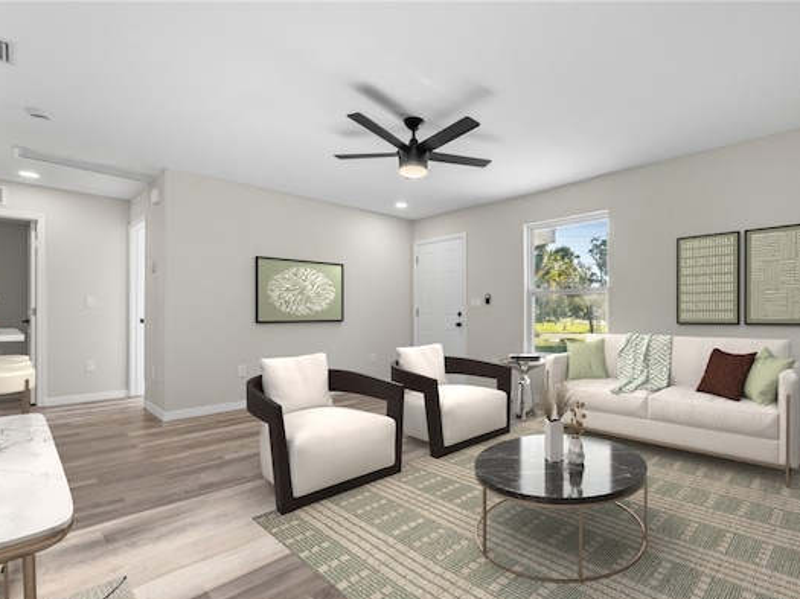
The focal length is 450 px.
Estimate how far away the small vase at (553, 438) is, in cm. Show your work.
Opposite edges: (554, 419), (554, 463)
True span ~ 21.2 cm
Apparent span = 463 - 419 = 44 px
Depth = focal length * true span / apparent span = 450 * 21.2 / 44 = 216.8 cm
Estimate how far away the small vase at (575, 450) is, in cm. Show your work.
Opposite edges: (575, 434), (575, 465)
True span ~ 15.0 cm
Apparent span = 465 - 434 = 31 px
Depth = focal length * true span / apparent span = 450 * 15.0 / 31 = 217.7 cm
